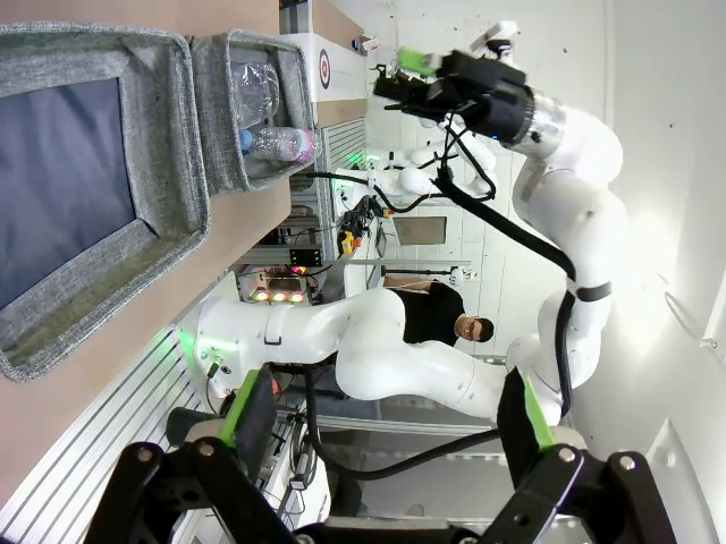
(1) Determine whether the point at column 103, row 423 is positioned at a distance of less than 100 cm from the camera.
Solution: Yes.
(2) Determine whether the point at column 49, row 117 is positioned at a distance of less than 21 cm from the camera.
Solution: No.
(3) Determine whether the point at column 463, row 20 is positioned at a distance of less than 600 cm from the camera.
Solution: Yes.
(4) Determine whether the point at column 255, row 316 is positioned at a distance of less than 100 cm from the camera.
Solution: Yes.
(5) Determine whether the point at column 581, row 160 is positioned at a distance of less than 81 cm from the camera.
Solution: Yes.
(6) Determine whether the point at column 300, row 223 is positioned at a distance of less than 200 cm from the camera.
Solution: Yes.
